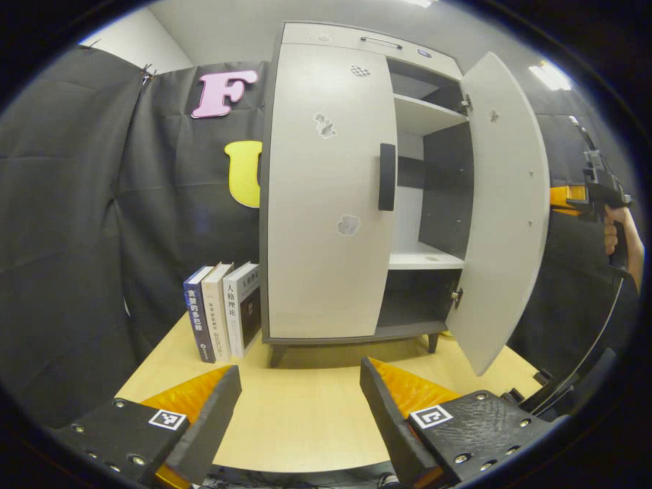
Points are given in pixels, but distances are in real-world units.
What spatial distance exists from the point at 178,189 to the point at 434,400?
104.3 centimetres

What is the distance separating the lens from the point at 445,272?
65.8cm

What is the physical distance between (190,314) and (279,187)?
15.81 inches

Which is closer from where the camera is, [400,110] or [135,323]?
[400,110]

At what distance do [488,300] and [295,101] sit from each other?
68.0cm

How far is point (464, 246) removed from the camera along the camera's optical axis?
58.3cm

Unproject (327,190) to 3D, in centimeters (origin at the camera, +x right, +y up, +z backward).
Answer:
(0.4, 12.1, -44.4)

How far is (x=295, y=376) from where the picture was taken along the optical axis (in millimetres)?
514

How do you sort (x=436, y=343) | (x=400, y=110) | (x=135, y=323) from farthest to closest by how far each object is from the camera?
1. (x=135, y=323)
2. (x=436, y=343)
3. (x=400, y=110)

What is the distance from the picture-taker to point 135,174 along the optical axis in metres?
0.699

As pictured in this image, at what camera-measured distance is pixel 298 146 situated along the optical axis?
41.8 centimetres

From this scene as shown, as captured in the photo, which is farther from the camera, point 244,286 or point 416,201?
point 416,201

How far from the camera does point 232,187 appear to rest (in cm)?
85.6

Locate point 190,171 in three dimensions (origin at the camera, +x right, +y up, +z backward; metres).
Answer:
(-0.560, 0.359, -0.806)

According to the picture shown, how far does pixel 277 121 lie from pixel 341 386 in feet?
2.334

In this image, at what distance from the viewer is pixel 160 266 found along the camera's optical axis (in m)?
0.810

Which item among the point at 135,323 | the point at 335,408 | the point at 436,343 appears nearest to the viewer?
the point at 335,408

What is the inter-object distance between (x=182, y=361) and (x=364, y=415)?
512 mm

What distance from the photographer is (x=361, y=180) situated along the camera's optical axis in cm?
45.0

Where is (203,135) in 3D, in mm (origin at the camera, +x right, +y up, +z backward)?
(-519, 556, -804)

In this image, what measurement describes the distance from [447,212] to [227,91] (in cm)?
112.4

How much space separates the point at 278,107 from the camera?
0.393m
